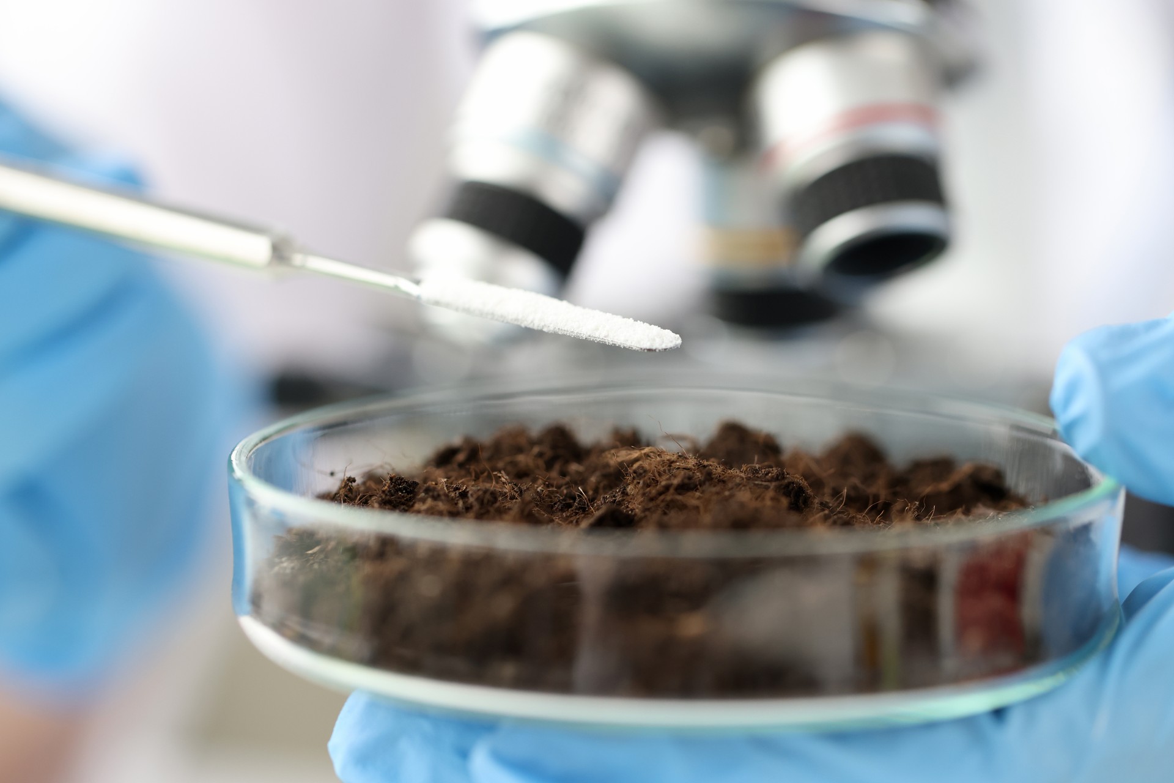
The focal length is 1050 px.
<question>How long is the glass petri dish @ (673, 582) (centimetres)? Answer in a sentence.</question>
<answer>Physically, the glass petri dish @ (673, 582) is about 8.9 cm in length.</answer>
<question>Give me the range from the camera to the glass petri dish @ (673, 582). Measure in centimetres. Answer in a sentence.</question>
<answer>Relative to the camera, the glass petri dish @ (673, 582) sits at a depth of 9.9 cm.</answer>
